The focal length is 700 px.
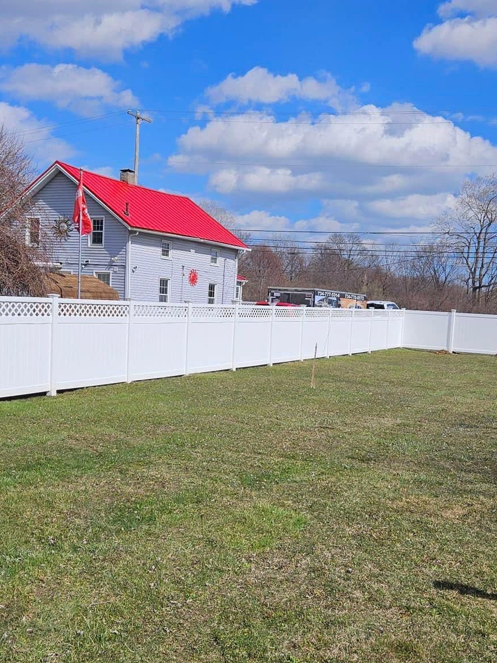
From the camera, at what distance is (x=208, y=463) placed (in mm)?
6267

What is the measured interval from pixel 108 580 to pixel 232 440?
3.82 metres

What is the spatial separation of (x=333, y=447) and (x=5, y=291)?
21.9ft

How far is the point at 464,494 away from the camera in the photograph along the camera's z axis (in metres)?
5.58

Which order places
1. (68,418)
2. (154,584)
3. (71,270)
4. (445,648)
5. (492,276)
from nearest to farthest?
(445,648) → (154,584) → (68,418) → (71,270) → (492,276)

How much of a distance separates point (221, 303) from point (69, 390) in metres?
22.3

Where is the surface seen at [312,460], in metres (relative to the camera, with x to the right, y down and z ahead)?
(0.61, 1.23, 6.57)

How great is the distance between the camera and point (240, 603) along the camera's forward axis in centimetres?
340

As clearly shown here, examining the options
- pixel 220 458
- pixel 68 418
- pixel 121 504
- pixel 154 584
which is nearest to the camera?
pixel 154 584

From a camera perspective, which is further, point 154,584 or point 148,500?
point 148,500

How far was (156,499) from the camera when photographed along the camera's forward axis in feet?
16.7

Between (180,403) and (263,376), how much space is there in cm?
452

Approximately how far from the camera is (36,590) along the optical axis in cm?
344

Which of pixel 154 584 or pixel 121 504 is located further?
pixel 121 504

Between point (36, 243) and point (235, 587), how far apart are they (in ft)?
31.7

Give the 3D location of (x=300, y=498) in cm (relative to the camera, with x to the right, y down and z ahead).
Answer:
(40, 129, 528)

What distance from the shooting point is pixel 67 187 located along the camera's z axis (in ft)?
87.2

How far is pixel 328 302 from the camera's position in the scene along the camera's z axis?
3694 cm

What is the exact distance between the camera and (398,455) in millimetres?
6974

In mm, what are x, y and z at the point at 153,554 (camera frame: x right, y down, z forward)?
(-551, 1294, 3999)

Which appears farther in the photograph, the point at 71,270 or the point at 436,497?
the point at 71,270

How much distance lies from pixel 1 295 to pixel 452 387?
841 centimetres

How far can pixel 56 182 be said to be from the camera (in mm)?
26780
